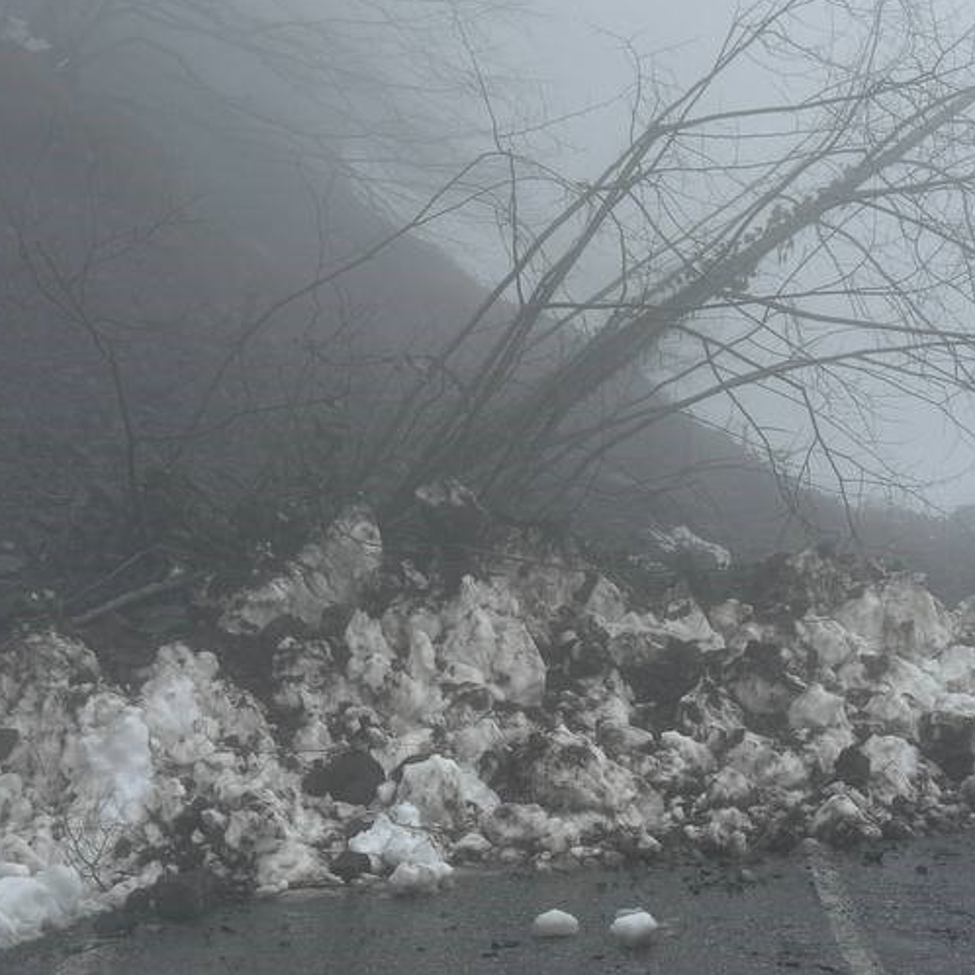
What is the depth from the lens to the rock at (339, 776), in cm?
776.2
